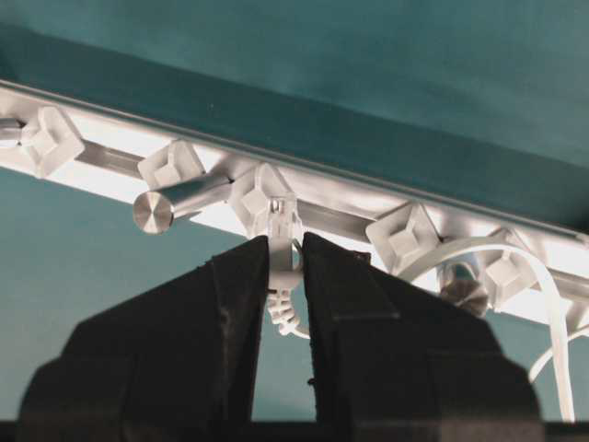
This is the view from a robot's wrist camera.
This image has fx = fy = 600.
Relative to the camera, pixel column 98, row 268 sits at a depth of 25.9 centimeters.
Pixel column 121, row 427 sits 6.6 centimeters from the camera.
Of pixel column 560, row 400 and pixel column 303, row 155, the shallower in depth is pixel column 560, row 400.
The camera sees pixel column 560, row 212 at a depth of 21.4 centimeters.
